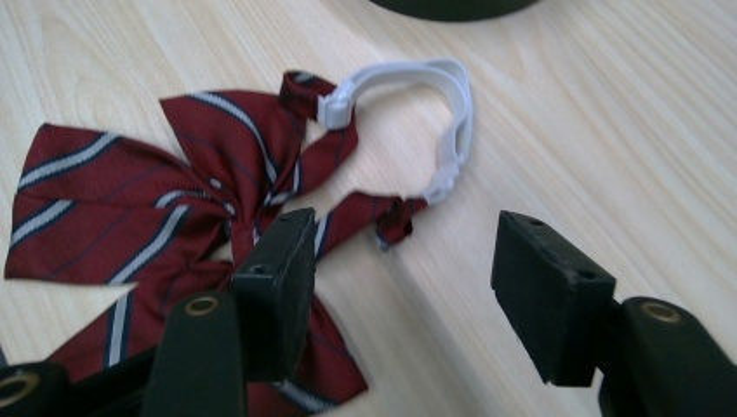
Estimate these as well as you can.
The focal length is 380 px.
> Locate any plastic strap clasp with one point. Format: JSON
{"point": [334, 108]}
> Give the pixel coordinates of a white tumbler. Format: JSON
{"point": null}
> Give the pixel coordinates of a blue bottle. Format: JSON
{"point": null}
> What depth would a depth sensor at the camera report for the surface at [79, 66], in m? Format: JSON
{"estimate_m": 0.169}
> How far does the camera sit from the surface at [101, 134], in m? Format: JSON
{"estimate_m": 0.153}
